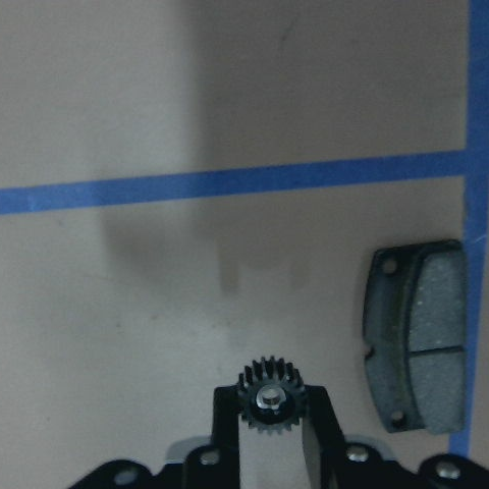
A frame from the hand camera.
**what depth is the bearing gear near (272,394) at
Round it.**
About 15 cm from the camera.

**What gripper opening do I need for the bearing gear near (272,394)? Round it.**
roughly 2 cm

